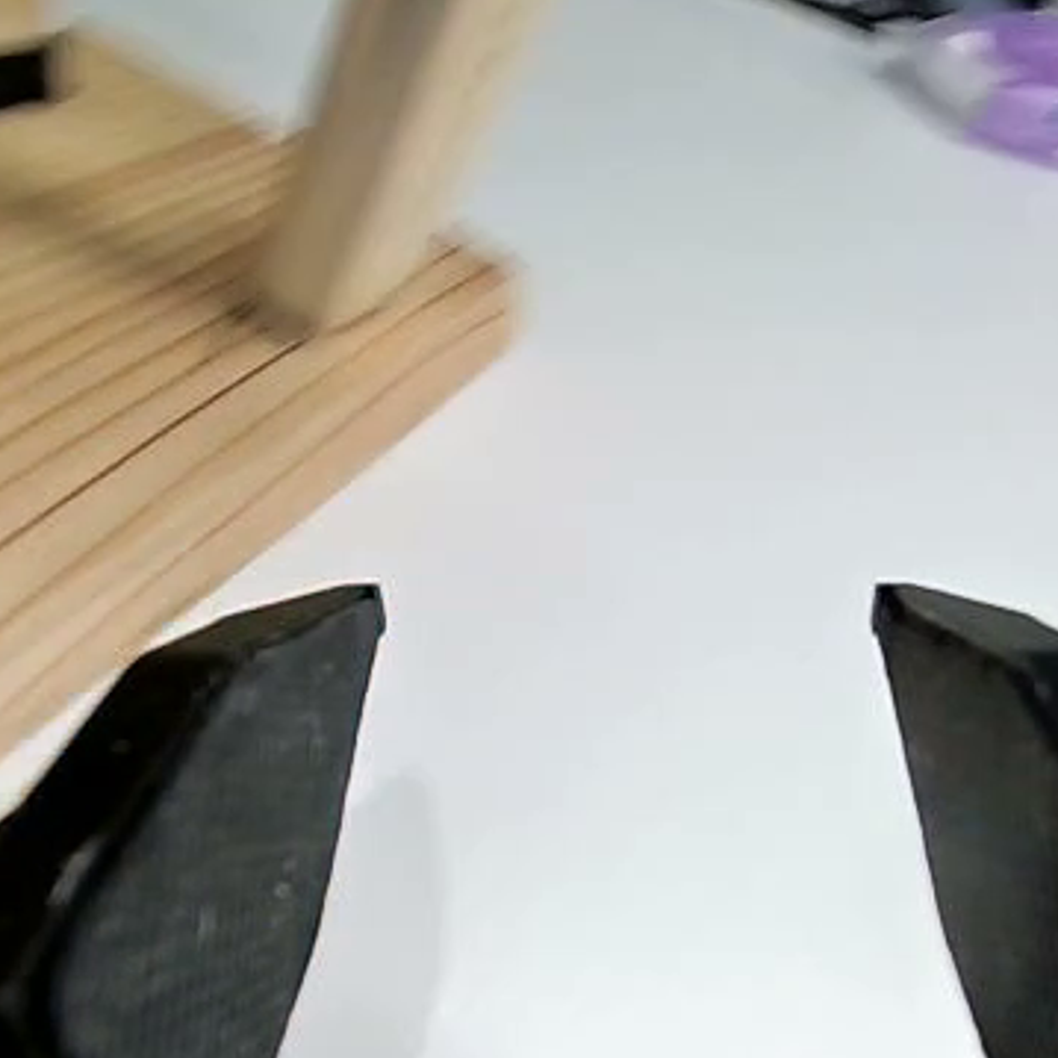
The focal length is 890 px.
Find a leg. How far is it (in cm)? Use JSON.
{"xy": [411, 45], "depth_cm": 14.6}
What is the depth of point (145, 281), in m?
0.18
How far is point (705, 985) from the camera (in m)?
0.14
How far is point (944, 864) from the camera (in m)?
0.09
